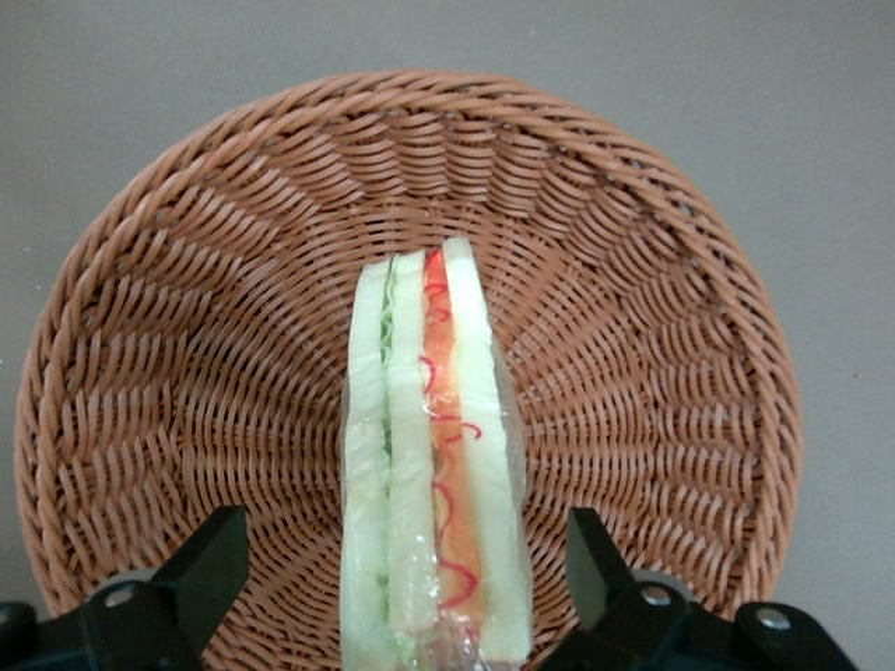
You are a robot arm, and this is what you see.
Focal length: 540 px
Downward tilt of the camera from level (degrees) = 85
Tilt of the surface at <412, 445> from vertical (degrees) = 44
